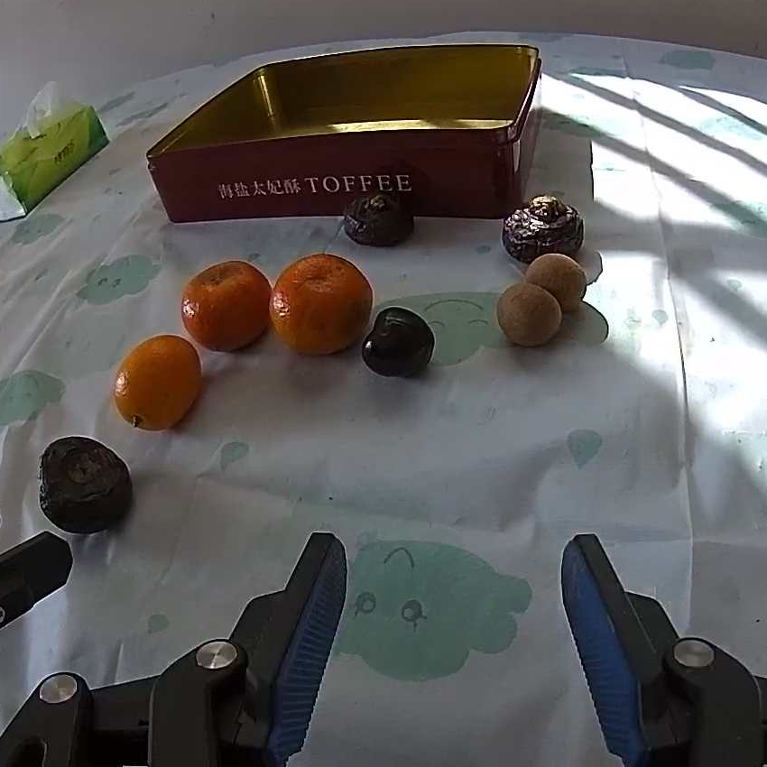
Answer with the object that is smaller in real life, the orange seen at <322, 299> or the smooth dark round fruit seen at <398, 348>.
the smooth dark round fruit
The wrinkled fruit seen at <543, 226> is where the smooth dark round fruit seen at <398, 348> has to end up. Which way does it move, left or right?
right
To get to the orange seen at <322, 299> in this view, which way must the wrinkled fruit seen at <543, 226> slide, left or right?
left
